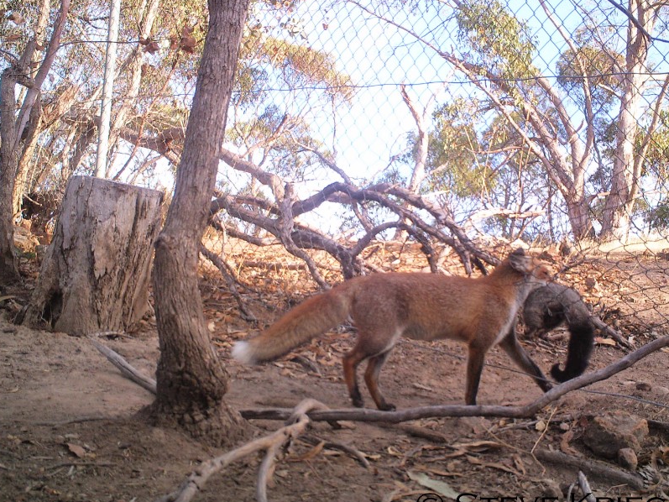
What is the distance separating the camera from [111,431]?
278 cm

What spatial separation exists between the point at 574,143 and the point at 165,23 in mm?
6030

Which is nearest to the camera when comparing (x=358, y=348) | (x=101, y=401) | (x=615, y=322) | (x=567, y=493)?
(x=567, y=493)

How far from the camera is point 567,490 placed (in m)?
2.76

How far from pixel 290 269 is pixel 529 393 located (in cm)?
304

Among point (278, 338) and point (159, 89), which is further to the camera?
point (159, 89)

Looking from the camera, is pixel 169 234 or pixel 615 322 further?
pixel 615 322

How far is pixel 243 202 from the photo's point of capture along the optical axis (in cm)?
626

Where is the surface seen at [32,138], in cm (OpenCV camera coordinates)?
(-339, -127, 665)

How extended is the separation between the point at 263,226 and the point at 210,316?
41.5 inches

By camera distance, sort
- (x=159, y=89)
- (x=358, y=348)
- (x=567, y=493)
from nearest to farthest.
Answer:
(x=567, y=493) < (x=358, y=348) < (x=159, y=89)

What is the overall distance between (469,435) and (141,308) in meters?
3.21

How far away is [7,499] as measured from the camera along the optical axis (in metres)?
2.19

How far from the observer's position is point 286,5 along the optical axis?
20.5 feet

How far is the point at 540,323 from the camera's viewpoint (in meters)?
5.39

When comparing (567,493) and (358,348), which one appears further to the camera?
(358,348)

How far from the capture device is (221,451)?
9.26ft

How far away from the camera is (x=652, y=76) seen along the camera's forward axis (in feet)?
17.7

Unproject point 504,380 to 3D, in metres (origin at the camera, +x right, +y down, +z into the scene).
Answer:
(1.40, 1.07, 4.91)

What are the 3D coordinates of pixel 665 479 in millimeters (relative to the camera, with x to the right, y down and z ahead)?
(1598, 1106, 2894)

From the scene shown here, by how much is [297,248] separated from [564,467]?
10.5 feet

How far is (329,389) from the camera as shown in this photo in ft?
14.4

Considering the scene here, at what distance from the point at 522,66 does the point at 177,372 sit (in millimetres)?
6137
